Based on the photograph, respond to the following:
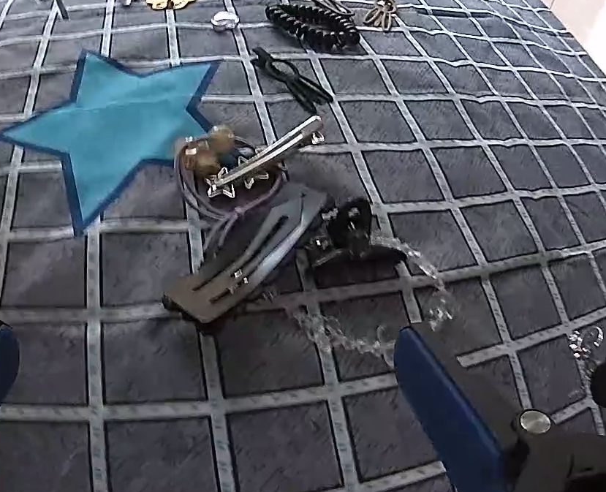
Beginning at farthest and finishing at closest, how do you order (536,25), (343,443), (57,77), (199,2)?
(536,25), (199,2), (57,77), (343,443)

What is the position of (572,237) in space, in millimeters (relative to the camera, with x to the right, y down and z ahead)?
(158, 0, 229)

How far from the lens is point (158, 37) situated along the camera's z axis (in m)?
0.252

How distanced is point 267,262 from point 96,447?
9.4 cm

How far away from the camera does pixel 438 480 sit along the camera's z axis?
0.496 feet

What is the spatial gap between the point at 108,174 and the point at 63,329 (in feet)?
0.255

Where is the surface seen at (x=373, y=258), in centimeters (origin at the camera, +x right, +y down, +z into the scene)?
(3.1, 0.6, 19.5)

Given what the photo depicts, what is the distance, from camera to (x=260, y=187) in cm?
20.1

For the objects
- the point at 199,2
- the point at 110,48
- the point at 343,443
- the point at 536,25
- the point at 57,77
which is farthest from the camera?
the point at 536,25

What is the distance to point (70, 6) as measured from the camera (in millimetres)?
260

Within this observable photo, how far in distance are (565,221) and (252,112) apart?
192mm

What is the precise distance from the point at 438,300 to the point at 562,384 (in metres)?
0.078

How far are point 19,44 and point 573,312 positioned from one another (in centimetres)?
36.5

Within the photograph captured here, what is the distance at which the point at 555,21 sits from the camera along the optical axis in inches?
15.65

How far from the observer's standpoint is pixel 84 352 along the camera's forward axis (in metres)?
0.150

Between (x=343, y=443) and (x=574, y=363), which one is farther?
(x=574, y=363)

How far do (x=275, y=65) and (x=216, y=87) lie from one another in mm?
43

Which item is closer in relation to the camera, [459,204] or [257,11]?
[459,204]

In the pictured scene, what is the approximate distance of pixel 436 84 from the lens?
10.75 inches

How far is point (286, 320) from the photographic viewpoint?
0.173 meters

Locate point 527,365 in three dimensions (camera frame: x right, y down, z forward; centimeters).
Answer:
(10.4, 5.5, 18.3)

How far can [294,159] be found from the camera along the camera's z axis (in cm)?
21.6

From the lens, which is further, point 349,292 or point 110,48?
point 110,48
